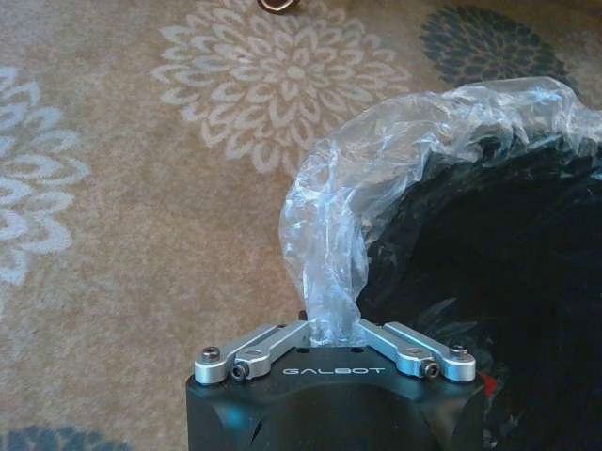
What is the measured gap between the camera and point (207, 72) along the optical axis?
600 millimetres

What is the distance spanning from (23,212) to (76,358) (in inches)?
7.50

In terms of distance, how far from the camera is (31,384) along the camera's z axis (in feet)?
1.204

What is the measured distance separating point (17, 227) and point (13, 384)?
176 mm

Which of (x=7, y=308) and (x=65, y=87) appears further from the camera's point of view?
(x=65, y=87)

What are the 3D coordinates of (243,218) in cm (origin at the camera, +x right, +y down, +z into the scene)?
(-8.1, -1.6, 50.0)

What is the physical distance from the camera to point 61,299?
407 mm

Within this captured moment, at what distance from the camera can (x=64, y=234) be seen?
0.438 meters

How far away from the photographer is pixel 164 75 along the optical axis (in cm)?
57.7

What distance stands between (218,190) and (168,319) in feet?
0.606

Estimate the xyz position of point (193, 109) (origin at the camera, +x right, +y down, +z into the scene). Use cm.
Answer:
(-16.6, -18.4, 56.1)

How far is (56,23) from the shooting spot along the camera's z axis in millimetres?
574

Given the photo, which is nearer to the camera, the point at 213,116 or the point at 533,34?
the point at 213,116

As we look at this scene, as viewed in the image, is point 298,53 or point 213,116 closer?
point 213,116

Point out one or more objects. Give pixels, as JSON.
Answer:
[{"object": "clear plastic liner", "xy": [376, 179]}]

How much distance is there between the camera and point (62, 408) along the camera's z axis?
0.364 meters

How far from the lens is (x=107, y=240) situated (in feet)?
1.465

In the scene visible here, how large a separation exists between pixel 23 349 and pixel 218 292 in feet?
0.673
